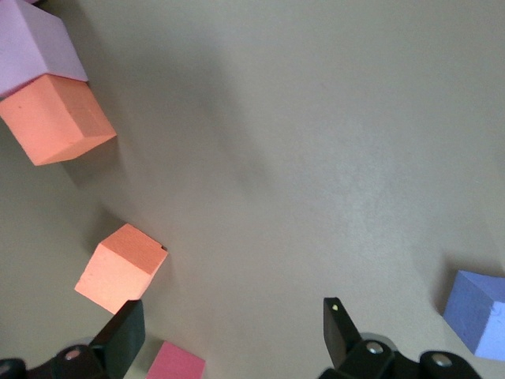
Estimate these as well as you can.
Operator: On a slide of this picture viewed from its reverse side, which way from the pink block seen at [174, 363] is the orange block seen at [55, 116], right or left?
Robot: right
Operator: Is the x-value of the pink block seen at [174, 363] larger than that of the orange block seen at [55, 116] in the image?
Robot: yes
